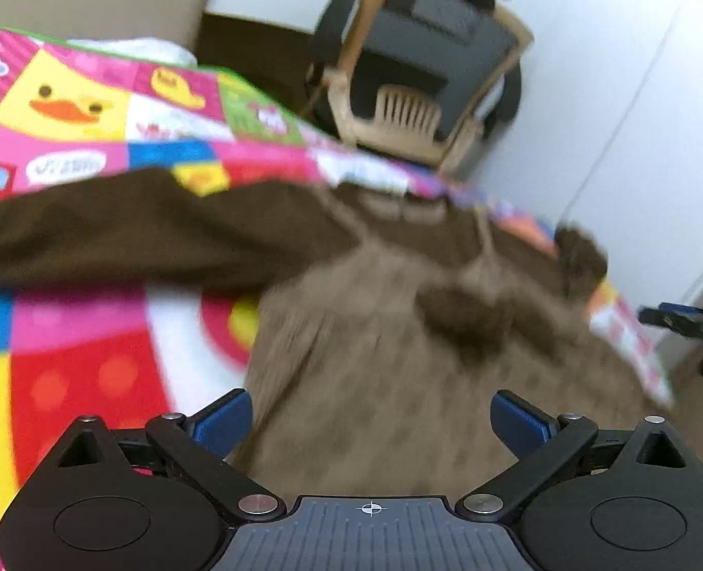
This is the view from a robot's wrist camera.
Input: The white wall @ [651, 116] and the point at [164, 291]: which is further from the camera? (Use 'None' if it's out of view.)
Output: The white wall @ [651, 116].
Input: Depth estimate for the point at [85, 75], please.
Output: 15.8 inches.
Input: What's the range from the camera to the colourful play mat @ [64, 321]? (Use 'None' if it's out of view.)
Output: 7.1 inches.
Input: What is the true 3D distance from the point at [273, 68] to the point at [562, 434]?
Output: 60.8 inches.
